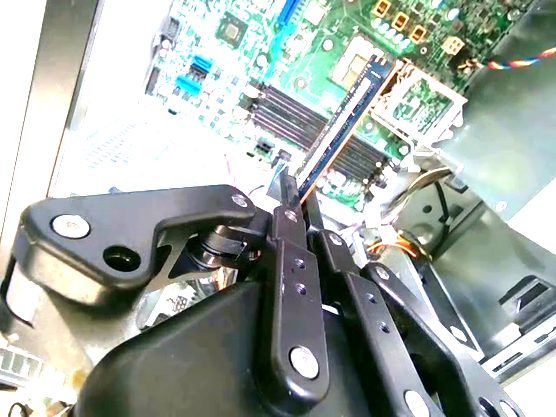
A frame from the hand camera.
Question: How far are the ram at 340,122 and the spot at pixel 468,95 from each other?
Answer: around 230 millimeters

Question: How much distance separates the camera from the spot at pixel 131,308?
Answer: around 69 millimeters

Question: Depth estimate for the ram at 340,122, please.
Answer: around 134 millimeters

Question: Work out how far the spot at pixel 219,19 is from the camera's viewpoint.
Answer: around 282 millimeters

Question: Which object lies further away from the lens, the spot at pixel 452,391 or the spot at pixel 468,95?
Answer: the spot at pixel 468,95

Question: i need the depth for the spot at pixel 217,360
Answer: around 63 millimeters

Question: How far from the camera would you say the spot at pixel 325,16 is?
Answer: around 279 millimeters

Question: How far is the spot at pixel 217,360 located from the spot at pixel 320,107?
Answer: around 283 millimeters

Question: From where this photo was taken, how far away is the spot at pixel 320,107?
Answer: around 315 millimeters

